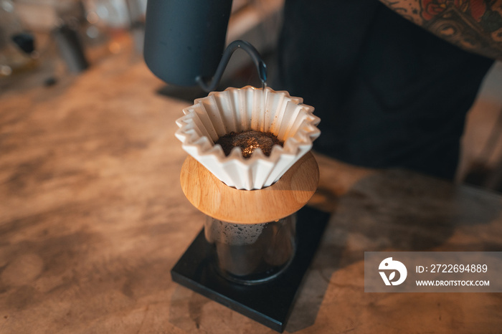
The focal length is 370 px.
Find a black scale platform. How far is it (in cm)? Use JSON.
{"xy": [257, 295], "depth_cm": 36.6}
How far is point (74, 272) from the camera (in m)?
0.40
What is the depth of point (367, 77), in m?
0.50
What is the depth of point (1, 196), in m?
0.49
